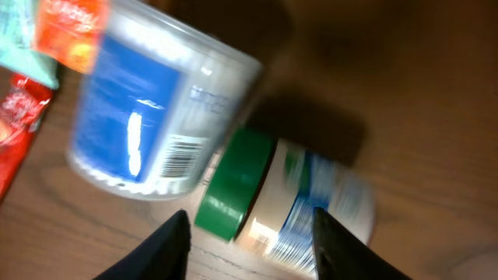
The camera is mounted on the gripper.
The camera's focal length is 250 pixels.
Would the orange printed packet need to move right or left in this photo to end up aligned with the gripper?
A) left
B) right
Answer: B
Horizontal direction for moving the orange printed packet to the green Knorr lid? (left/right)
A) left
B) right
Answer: B
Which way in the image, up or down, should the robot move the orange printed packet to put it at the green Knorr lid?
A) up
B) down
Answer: B
